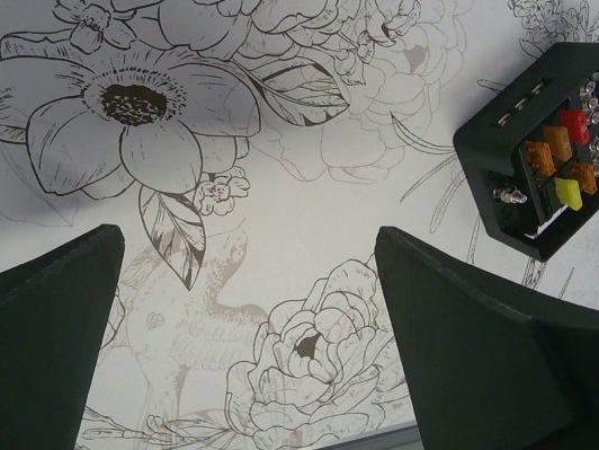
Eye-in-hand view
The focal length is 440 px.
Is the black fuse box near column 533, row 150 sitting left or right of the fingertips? right
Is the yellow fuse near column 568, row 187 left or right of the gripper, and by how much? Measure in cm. 17.4 centimetres right
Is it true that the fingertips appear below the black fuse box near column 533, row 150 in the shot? yes
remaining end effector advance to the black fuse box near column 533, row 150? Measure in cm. 6.6 centimetres
